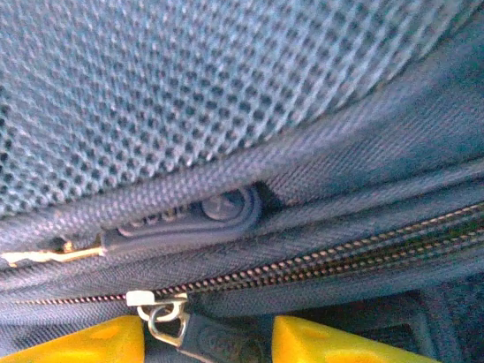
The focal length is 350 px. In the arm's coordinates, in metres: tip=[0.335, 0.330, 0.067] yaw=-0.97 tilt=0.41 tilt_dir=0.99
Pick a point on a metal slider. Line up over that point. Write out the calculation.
Metal slider: pixel (155, 299)
Going straight down, the gripper lands at: (207, 332)
Error right in the picture ≈ -0.012 m
Error up in the picture ≈ 0.012 m
Picture right, in the arm's axes = (cos(yaw), sin(yaw)) = (cos(-0.97), sin(-0.97)) = (0.565, -0.825)
Picture up, in the arm's axes = (-sin(yaw), cos(yaw)) = (0.825, 0.565)
Move = error right × picture right + error up × picture up = -0.012 × (0.565, -0.825) + 0.012 × (0.825, 0.565) = (0.003, 0.017) m
New position = tip + move = (0.335, 0.330) + (0.003, 0.017) = (0.338, 0.347) m
Distance to move = √(0.003² + 0.017²) = 0.017 m
Lined up before moving (within 0.02 m)? 0.017 < 0.02, so yes
